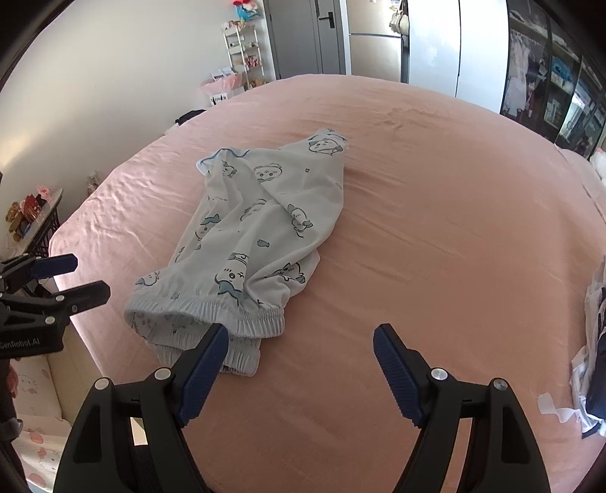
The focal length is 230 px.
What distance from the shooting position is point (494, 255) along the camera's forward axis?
0.724ft

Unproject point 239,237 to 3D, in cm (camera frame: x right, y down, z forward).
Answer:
(-6.0, -2.6, 21.7)

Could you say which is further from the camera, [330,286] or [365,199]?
[365,199]

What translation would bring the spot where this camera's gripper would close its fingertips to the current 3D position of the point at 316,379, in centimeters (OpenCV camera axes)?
(1.0, 5.7, 4.8)

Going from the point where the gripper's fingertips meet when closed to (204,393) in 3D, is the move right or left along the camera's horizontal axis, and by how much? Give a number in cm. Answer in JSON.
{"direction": "left", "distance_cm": 4.1}

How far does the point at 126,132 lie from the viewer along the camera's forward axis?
122.1 centimetres

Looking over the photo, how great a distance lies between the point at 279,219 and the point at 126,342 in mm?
232

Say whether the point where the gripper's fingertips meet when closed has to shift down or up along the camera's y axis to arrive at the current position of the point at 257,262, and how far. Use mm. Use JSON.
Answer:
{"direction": "up", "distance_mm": 38}

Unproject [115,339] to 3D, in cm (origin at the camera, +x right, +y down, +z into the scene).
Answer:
(-23.2, 9.2, 20.9)

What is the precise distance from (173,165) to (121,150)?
156.0 centimetres

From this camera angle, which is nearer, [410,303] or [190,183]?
[410,303]

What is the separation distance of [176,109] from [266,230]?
2117 millimetres

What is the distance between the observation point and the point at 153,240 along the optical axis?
0.295 metres

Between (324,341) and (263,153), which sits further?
(263,153)

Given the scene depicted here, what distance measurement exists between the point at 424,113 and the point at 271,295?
68.0 cm

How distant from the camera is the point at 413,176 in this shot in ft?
1.062

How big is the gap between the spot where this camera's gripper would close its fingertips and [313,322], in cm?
8.0

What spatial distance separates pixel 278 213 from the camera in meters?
0.243

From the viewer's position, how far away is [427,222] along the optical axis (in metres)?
0.264

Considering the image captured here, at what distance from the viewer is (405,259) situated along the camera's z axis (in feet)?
0.774

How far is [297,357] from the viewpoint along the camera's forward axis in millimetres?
190

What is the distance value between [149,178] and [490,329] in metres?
0.647

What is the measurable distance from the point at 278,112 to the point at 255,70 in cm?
215.0

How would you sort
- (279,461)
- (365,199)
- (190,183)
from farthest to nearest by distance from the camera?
1. (190,183)
2. (365,199)
3. (279,461)

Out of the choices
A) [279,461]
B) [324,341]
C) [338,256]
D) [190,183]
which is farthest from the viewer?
[190,183]

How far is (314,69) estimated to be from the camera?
1955mm

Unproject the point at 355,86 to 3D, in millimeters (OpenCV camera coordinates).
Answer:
(214, -721, 730)
